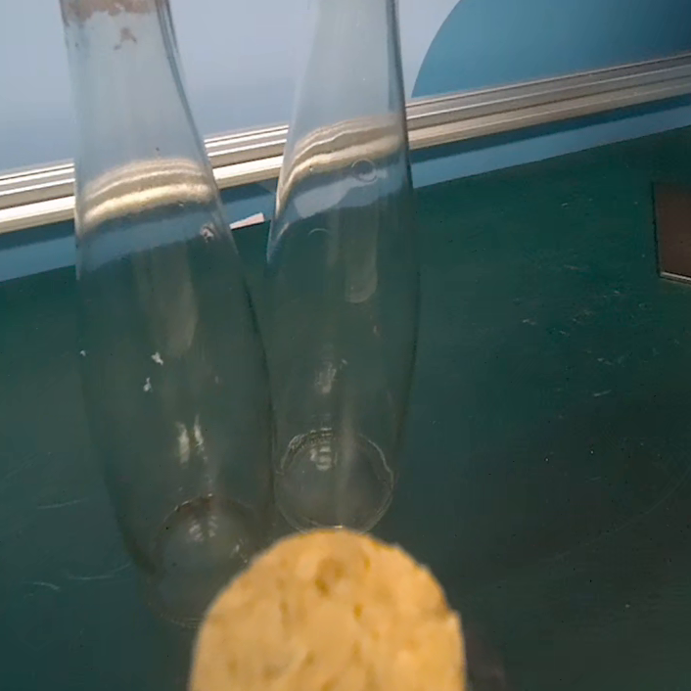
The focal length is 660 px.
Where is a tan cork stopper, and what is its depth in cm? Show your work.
Position in the image: (327, 687)
Endpoints: (192, 670), (465, 670)
Span in the image = 465 − 192 = 273 px
Actual span ≈ 3.0 cm
Distance = focal length × actual span ÷ span in the image = 660 × 3.0 ÷ 273 = 7.3 cm
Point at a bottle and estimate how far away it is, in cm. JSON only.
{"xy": [177, 402], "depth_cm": 22.5}
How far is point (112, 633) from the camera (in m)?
0.316
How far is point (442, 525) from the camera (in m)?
0.368
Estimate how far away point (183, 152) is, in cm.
19.1
